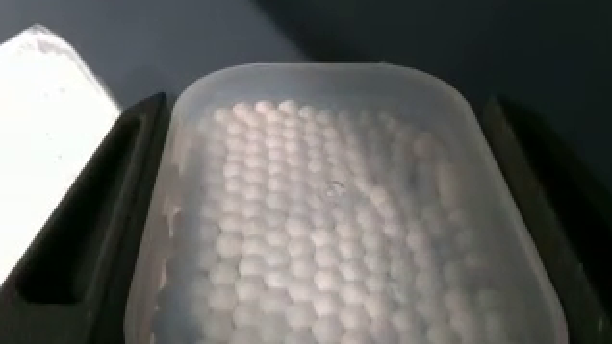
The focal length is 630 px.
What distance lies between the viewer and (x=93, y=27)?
308 millimetres

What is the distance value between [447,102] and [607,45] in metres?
0.211

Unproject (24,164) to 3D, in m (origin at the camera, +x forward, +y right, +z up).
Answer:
(0.192, -0.087, 0.002)

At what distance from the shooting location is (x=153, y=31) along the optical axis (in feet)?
1.008

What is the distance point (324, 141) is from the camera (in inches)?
4.51

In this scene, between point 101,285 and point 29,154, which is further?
point 29,154

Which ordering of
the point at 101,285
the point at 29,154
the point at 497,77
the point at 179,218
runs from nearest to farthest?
the point at 101,285 < the point at 179,218 < the point at 29,154 < the point at 497,77

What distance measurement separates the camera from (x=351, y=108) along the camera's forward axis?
0.121 metres

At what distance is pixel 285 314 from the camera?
9.0 cm

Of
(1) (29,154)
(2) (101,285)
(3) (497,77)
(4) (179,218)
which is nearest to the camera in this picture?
(2) (101,285)

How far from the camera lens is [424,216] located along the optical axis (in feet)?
0.338

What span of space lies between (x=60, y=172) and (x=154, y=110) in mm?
97

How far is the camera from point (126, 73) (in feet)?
0.983

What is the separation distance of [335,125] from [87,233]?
49mm

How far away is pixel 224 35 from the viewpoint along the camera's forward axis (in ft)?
1.002

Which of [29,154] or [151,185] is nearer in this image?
[151,185]

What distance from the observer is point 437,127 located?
4.65 inches

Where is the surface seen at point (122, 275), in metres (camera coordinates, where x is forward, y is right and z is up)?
(0.084, -0.025, -0.014)

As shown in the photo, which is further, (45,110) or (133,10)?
(133,10)

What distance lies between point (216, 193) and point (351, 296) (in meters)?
0.028

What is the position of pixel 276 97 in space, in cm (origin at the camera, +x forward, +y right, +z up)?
(12.3, -0.6, 1.5)

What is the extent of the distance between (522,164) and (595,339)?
0.032 metres

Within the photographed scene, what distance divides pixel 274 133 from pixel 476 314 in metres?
0.047
